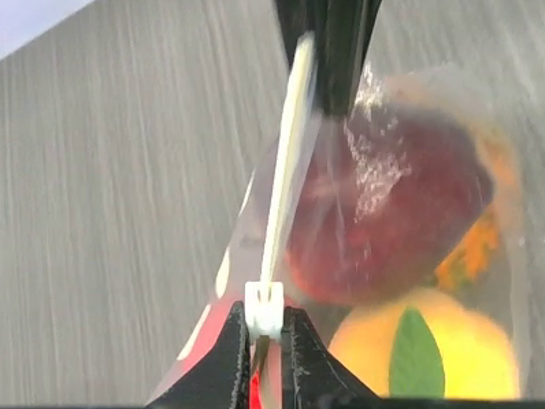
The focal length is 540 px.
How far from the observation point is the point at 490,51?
34.7 cm

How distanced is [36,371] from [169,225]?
18.6 centimetres

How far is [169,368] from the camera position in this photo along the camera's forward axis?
15.77 inches

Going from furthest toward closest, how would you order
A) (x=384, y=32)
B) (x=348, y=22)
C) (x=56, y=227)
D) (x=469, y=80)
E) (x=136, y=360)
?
(x=56, y=227) > (x=136, y=360) > (x=384, y=32) > (x=469, y=80) > (x=348, y=22)

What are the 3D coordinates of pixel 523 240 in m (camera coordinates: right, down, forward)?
(0.146, 0.021, 0.307)

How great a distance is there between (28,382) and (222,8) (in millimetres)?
369

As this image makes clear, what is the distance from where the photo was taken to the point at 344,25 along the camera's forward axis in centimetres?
11.4

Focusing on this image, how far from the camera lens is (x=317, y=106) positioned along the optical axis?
0.13 meters

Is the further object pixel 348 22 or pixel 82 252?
pixel 82 252

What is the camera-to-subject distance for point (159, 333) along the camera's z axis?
416 mm

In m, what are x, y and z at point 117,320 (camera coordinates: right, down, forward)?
(-0.128, 0.096, 0.440)

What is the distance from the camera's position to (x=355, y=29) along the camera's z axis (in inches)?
4.51

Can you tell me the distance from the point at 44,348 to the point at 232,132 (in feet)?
0.84

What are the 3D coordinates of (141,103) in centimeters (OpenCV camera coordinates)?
(-11.6, -8.9, 48.8)

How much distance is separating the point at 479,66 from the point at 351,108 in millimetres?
252

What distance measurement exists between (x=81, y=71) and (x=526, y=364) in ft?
1.53

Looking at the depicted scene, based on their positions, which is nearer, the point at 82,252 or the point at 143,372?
the point at 143,372

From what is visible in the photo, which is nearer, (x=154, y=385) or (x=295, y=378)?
(x=295, y=378)

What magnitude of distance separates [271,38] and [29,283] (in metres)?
0.31

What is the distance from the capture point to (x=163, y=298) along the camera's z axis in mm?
423

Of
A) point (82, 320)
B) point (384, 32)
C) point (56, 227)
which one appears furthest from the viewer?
point (56, 227)

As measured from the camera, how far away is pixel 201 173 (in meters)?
0.44

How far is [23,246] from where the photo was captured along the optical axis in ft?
1.71
